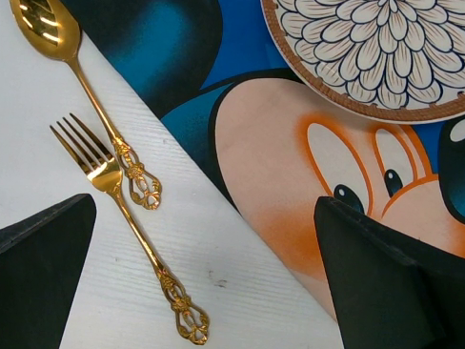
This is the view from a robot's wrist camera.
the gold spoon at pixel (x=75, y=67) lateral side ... Left
